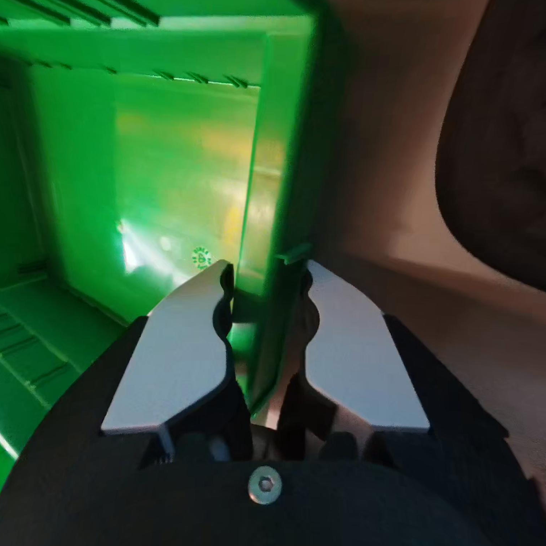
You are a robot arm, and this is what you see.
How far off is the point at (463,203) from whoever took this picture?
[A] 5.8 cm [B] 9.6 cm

B

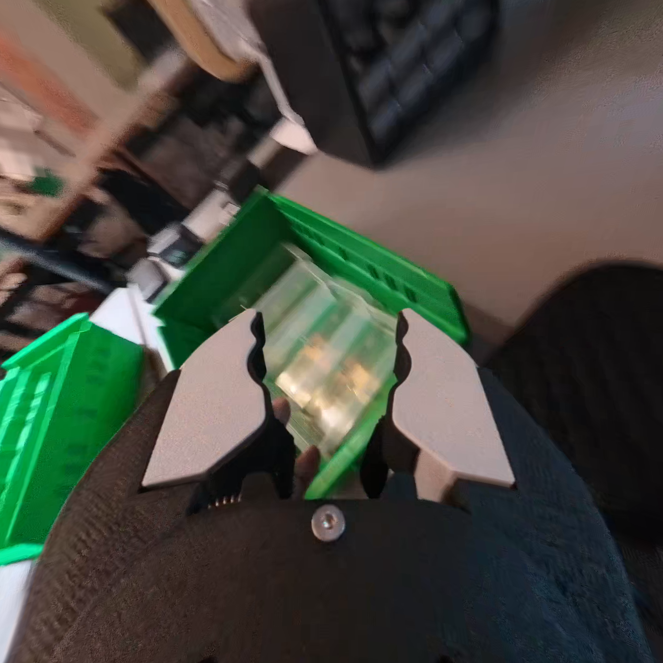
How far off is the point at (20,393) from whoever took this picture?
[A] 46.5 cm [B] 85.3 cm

A

